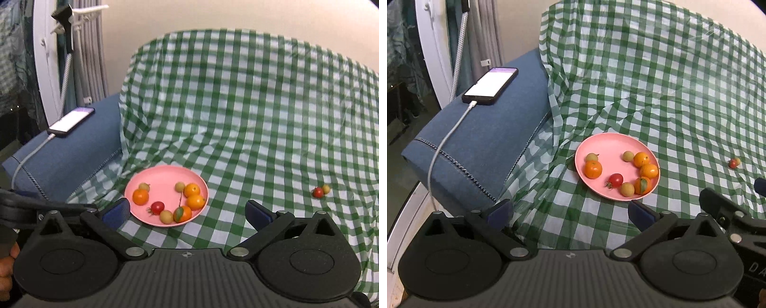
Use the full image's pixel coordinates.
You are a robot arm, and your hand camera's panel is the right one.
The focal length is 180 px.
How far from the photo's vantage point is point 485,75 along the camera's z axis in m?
0.35

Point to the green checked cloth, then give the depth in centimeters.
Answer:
[659, 83], 57.9 centimeters

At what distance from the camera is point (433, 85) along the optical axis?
72.4 centimetres

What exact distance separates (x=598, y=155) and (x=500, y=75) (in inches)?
11.98

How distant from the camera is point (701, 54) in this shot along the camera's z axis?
1.560 ft

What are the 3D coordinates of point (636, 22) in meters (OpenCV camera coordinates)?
(0.246, -0.516, 0.487)

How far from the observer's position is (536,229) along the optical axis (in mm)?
295

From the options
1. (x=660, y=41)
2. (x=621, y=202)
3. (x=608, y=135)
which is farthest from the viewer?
(x=660, y=41)

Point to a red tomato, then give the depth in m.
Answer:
(615,180), 0.351 m

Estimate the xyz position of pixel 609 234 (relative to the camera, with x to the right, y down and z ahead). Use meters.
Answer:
(0.069, 0.140, 0.299)

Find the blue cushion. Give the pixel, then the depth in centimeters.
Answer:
(482, 147), 25.9 centimeters

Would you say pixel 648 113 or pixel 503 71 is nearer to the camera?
pixel 503 71

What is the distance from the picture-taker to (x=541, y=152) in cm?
41.6

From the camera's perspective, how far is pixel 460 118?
0.815 feet

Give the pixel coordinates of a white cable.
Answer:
(443, 140)

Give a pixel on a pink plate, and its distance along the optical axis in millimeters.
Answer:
(607, 147), 440 millimeters

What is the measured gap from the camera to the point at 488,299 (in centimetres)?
3.3

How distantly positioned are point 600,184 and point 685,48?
63.8cm

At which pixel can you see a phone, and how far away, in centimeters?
(491, 85), 32.1 centimeters

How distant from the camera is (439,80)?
738mm

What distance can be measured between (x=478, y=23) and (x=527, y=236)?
0.82m

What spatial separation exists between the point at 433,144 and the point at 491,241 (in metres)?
0.24

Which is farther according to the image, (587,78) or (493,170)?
(587,78)
